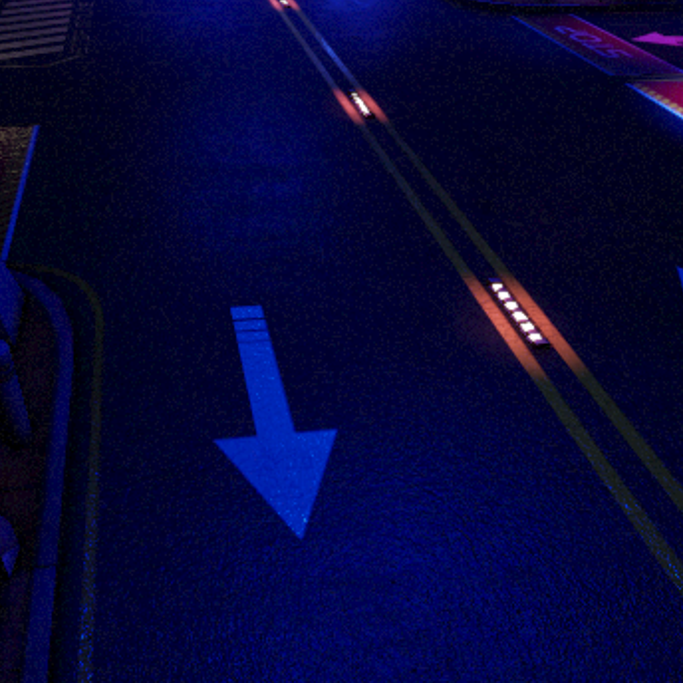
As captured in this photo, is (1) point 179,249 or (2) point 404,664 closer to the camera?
(2) point 404,664

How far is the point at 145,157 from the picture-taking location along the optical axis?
9.60m

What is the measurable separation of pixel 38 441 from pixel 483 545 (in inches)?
147

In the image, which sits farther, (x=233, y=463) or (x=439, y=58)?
(x=439, y=58)

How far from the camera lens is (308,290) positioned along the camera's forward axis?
7.53m

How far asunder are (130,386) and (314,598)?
2658 millimetres

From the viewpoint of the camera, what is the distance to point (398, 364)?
267 inches

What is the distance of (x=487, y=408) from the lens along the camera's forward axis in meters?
6.51

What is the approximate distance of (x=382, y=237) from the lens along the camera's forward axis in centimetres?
863

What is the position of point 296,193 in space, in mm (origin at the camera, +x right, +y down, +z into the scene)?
(-705, -2180, 9262)

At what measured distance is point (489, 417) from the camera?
641 cm

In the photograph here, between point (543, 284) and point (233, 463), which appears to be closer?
point (233, 463)

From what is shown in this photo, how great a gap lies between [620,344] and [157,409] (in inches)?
198

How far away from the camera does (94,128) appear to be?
10.2m

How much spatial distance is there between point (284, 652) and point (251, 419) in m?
2.09

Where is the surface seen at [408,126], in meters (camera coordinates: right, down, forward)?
(1.10, -3.85, 11.55)

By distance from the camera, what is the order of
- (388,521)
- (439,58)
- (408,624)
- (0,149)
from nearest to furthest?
1. (408,624)
2. (388,521)
3. (0,149)
4. (439,58)

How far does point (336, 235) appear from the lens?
853 cm

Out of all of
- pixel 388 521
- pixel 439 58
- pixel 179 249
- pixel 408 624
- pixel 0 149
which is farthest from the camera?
pixel 439 58

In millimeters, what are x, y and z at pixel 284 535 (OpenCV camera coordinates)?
(-483, 1527, 5091)

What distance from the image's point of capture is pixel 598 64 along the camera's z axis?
15205 mm

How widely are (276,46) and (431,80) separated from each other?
368 centimetres

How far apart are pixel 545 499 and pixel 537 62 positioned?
40.0ft
